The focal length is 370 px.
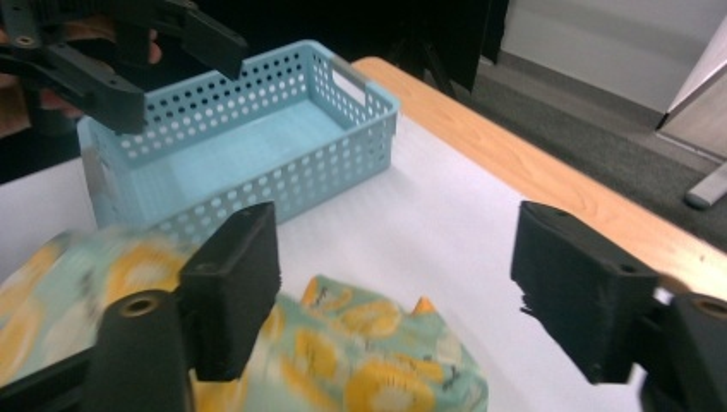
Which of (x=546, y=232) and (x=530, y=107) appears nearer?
(x=546, y=232)

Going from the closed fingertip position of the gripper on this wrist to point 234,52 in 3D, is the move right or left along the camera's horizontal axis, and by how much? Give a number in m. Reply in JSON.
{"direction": "left", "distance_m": 0.083}

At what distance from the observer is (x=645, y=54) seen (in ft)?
4.273

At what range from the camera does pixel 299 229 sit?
38.5 cm

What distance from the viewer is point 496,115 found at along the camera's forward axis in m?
1.547

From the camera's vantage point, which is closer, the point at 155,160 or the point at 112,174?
the point at 112,174

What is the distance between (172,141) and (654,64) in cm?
156.7

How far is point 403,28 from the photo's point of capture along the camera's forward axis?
1497 mm

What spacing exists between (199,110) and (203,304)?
1.510 feet

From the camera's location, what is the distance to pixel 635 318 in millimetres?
68

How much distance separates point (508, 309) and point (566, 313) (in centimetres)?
25.2

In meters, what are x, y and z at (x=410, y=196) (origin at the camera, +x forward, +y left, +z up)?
(0.404, -0.052, 0.010)

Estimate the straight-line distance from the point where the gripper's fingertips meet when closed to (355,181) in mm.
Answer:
305

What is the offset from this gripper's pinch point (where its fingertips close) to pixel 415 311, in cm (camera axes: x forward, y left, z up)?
(16.3, -3.0, -7.2)

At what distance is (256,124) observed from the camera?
20.16 inches

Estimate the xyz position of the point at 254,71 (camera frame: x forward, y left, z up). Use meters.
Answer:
(0.485, 0.141, 0.175)

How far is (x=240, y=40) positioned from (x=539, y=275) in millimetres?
202

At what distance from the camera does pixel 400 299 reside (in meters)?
0.323

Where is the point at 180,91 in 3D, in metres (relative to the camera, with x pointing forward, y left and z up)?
(0.439, 0.215, 0.135)

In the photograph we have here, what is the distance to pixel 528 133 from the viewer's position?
4.787 feet

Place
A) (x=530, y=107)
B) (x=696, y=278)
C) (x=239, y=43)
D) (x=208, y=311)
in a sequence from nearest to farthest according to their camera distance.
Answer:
(x=208, y=311) < (x=239, y=43) < (x=696, y=278) < (x=530, y=107)

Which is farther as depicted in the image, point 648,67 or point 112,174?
point 648,67

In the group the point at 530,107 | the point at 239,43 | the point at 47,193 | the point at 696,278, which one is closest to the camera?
the point at 239,43

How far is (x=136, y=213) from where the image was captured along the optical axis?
15.24 inches

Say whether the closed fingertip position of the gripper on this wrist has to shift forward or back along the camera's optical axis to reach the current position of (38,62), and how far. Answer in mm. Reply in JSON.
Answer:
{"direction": "forward", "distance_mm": 42}

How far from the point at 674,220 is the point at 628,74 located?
0.583 metres

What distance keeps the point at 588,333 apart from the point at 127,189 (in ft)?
1.496
